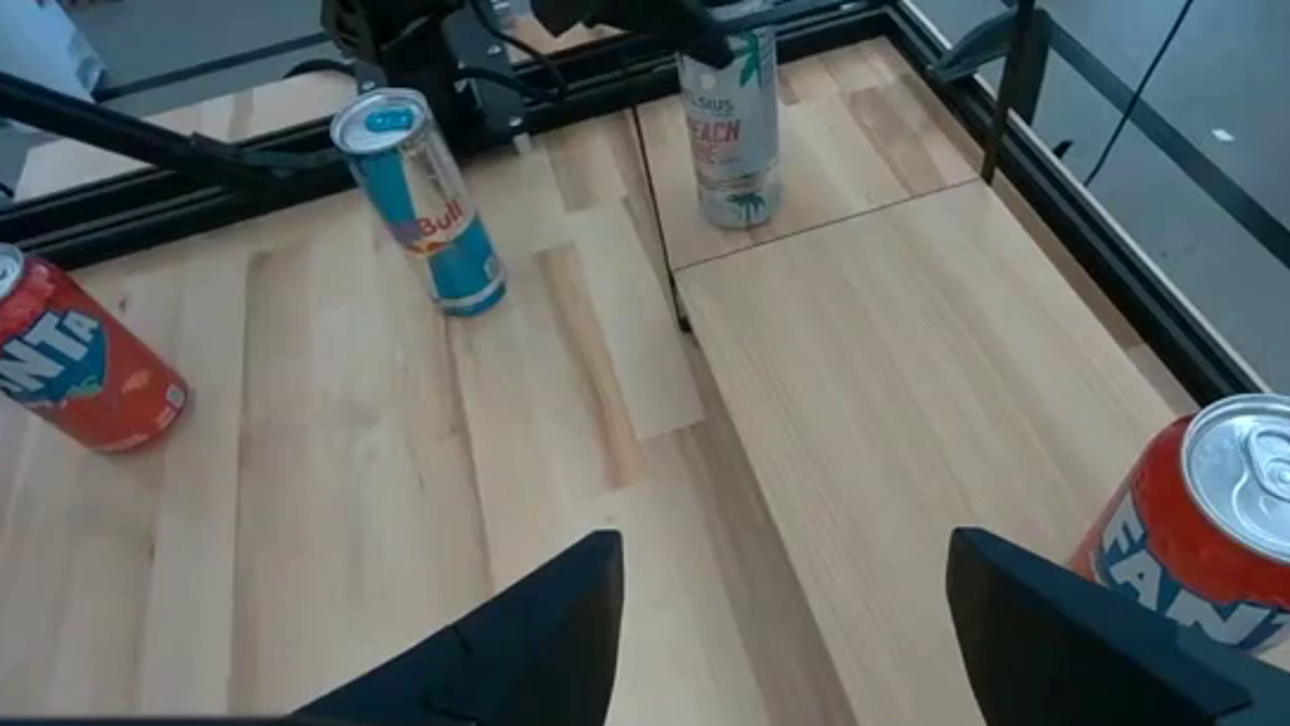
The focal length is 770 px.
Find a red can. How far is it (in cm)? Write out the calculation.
Position in the image: (55, 352)
Edges: (27, 406), (94, 299)
Size in the image = √((94 - 27)² + (406 - 299)²) = 126 px
True size ≈ 6.7 cm
Depth = focal length × true size / size in the image = 770 × 6.7 / 126 = 40.9 cm
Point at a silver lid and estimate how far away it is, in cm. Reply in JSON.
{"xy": [1288, 475], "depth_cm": 21.1}
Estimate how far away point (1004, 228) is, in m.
0.439
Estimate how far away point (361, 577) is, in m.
0.409
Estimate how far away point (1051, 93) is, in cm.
194.2
